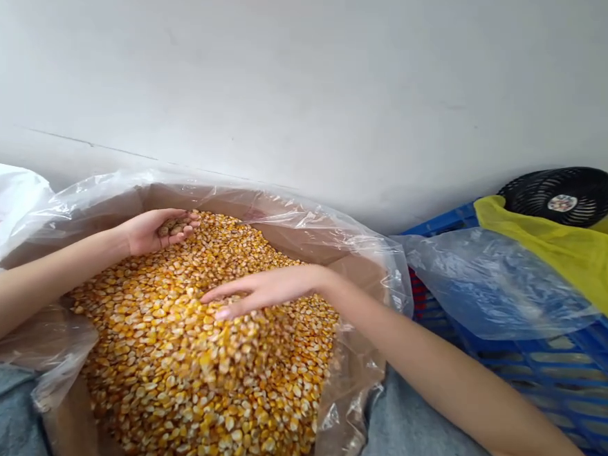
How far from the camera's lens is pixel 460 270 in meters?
0.43

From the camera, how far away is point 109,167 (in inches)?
11.58

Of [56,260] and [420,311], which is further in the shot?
[420,311]

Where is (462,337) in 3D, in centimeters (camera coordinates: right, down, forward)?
(24.3, 23.5, 43.3)

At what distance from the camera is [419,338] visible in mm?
214

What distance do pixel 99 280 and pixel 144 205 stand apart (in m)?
0.15

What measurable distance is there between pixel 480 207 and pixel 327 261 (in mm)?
259

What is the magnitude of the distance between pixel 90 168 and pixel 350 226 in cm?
47.1

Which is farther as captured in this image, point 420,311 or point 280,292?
point 420,311

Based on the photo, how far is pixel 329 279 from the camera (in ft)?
0.74

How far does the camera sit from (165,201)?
29.4 cm

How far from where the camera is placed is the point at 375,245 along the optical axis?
0.41m

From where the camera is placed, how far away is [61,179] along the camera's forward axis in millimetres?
286

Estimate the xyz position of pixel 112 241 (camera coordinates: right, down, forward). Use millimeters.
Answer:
(-203, 20, 188)

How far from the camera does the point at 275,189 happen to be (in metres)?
0.39

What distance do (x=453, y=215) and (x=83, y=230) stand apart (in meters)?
0.60

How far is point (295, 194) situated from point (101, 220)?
30.7cm

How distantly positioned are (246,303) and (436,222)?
0.46 m

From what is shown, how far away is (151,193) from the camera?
0.871ft

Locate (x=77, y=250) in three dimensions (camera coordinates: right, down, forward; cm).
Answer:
(-21.4, 2.9, 15.9)
